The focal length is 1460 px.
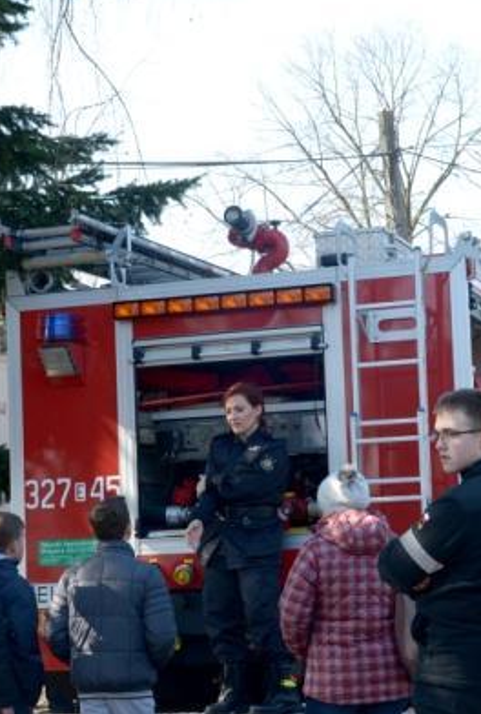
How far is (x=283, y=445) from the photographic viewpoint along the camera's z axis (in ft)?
25.5

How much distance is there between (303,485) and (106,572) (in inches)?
85.9

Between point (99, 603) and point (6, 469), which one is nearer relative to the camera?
point (99, 603)

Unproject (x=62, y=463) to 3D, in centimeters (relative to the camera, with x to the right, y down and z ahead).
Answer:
(-104, 63, 859)

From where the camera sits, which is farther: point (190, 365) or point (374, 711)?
point (190, 365)

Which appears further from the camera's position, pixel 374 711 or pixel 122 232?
pixel 122 232

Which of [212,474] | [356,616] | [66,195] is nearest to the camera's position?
[356,616]

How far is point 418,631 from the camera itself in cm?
493

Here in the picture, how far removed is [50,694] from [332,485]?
284cm

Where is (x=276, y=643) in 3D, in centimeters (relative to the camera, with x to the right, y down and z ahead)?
(19, 152, 767)

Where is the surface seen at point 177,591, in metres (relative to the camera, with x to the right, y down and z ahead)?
(-0.36, 1.32, 8.21)

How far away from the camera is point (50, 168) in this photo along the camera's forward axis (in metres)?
11.0

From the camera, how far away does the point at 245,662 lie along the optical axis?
25.6 feet

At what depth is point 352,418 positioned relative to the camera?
7.95 meters

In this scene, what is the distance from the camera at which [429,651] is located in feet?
15.8

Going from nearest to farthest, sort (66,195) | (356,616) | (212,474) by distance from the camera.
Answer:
1. (356,616)
2. (212,474)
3. (66,195)

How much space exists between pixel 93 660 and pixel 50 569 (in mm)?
2057

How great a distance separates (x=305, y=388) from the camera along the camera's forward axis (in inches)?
343

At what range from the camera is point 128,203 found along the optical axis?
38.5 ft

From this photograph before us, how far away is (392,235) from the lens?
868 centimetres

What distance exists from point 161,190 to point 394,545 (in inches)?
289

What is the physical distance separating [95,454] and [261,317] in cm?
127

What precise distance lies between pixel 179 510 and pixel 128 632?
1.90 meters
